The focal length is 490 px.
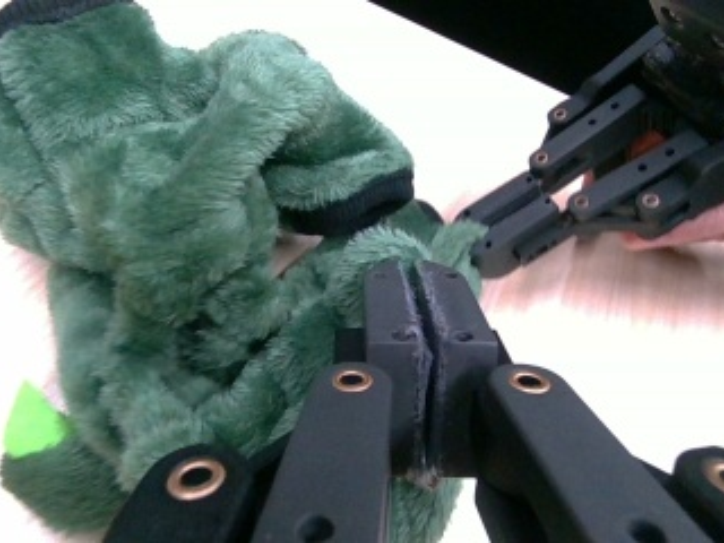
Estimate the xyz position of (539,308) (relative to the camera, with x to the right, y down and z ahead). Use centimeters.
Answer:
(8.2, 1.7, 22.6)

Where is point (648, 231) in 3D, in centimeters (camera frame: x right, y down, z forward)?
(10.4, -1.4, 17.7)

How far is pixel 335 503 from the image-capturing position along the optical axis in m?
0.049

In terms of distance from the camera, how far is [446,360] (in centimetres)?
8.2

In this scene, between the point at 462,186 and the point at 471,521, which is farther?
the point at 462,186

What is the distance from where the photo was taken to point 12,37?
13.5 centimetres

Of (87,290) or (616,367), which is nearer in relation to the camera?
(87,290)

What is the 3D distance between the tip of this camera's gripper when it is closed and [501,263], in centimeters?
8.9

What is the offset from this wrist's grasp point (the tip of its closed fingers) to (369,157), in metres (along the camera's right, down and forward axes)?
(-0.008, -0.049, 0.066)

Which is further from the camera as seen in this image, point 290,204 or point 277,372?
point 290,204

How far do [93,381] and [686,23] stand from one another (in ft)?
0.670

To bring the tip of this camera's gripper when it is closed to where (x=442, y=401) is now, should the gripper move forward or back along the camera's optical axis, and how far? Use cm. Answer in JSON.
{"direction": "back", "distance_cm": 3.1}

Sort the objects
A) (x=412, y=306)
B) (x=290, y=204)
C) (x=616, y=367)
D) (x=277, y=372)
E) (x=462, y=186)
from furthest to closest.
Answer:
(x=462, y=186)
(x=616, y=367)
(x=290, y=204)
(x=277, y=372)
(x=412, y=306)

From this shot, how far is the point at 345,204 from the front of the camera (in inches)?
6.94

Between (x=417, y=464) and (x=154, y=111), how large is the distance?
12.7cm

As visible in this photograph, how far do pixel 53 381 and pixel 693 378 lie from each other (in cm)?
26.0

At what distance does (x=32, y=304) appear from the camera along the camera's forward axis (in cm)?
17.3

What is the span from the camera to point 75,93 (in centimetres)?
14.1

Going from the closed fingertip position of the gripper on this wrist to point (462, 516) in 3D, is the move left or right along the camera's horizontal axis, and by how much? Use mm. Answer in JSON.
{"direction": "right", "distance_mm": 23}

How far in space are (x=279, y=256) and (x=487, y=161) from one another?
0.475ft

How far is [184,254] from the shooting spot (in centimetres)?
13.7

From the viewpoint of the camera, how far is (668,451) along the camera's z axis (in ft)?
0.639

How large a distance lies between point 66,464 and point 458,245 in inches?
5.53

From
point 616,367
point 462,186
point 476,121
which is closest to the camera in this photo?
point 616,367

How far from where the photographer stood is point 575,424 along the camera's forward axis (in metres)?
0.061

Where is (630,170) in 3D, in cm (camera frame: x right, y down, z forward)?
(9.6, -3.6, 17.5)

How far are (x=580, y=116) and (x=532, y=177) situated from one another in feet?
0.118
